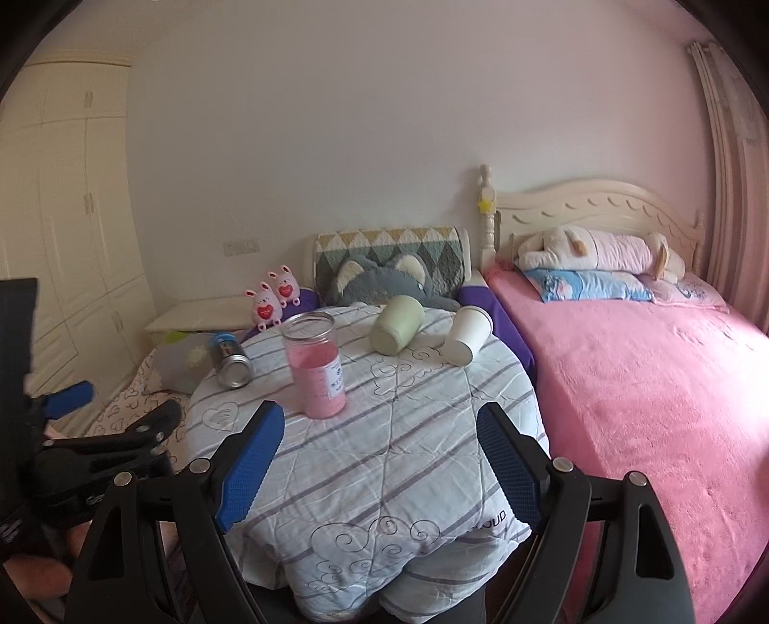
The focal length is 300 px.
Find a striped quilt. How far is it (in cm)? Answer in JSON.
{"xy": [380, 503], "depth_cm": 26.6}
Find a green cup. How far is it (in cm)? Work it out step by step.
Position in the image: (402, 317)
Opposite edges: (378, 352), (415, 299)
Size in pixels = √((415 − 378)² + (352 − 299)²) = 65 px
True size ≈ 12.4 cm
Depth = focal length × true size ÷ size in pixels = 300 × 12.4 ÷ 65 = 57.2 cm
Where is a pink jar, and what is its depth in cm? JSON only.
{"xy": [308, 334], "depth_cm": 34.4}
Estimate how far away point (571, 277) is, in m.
1.061
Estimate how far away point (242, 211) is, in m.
1.457
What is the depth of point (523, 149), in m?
1.139
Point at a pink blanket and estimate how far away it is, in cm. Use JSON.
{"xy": [607, 380], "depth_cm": 58.5}
